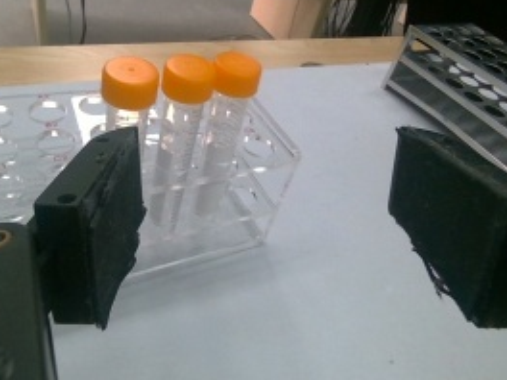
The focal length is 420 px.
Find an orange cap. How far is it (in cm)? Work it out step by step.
Pixel: (129, 79)
Edge pixels: (102, 83), (158, 83)
Apparent size = 158 - 102 = 56 px
Real size ≈ 2.0 cm
Depth = focal length × real size / apparent size = 420 × 2.0 / 56 = 15.0 cm
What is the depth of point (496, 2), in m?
1.106
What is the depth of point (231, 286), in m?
0.233
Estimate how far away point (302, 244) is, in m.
0.266
